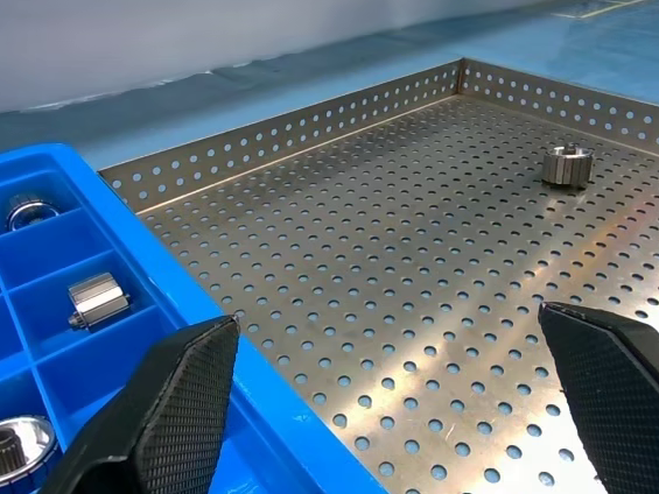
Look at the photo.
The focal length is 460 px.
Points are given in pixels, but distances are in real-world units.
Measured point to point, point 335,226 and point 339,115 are 15.8 cm apart.
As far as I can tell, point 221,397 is 9.2 cm from the camera.
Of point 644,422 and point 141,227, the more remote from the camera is point 141,227.
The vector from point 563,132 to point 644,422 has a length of 44.0 cm.
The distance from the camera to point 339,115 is 44.1 cm.
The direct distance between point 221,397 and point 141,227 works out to 14.8 cm.
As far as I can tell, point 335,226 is 32.9 cm from the camera.
